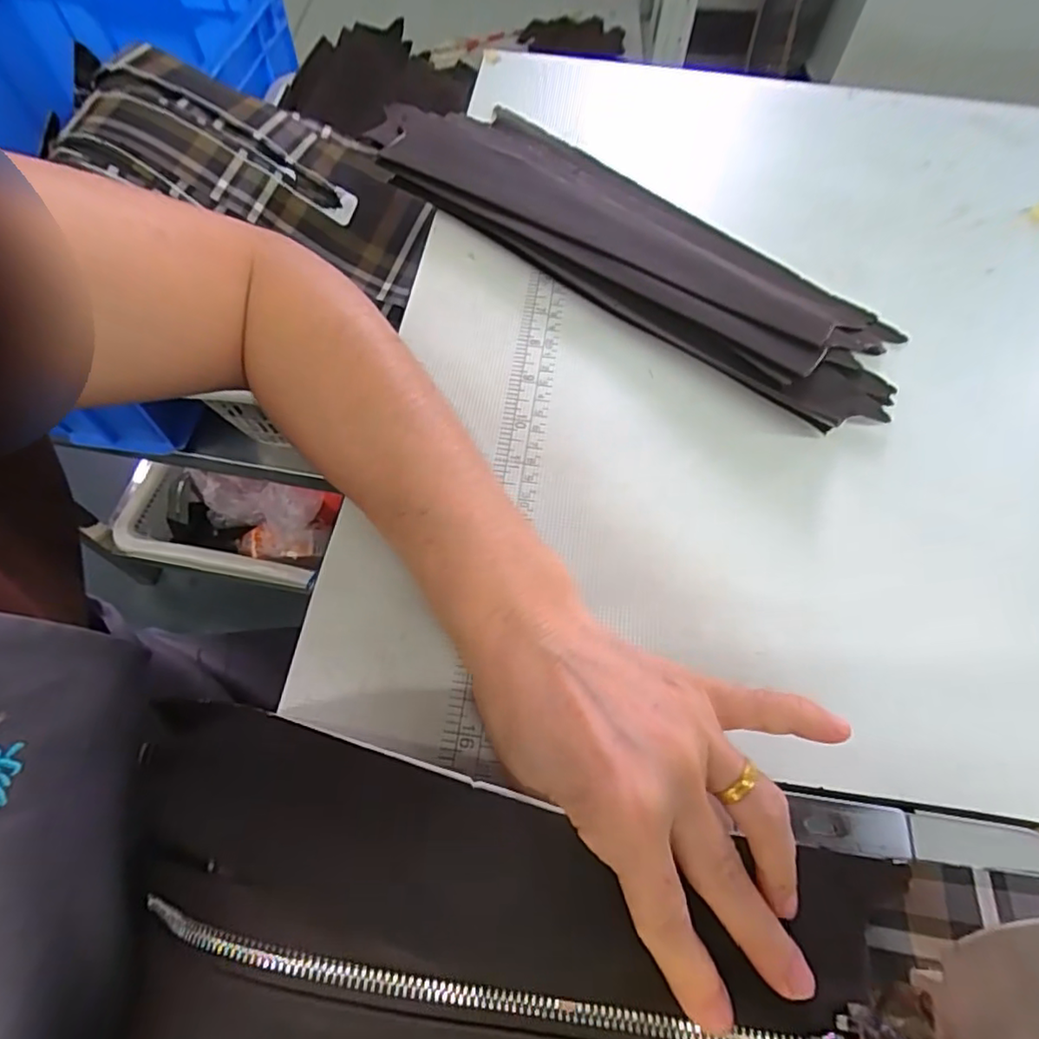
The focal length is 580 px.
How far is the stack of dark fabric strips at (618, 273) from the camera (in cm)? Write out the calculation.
Edges: (387, 115), (893, 397)
Physical size ≈ 34.8 cm
Size in the image = √((893 − 387)² + (397 − 115)²) = 579 px
Depth = focal length × physical size ÷ size in the image = 580 × 34.8 ÷ 579 = 34.9 cm
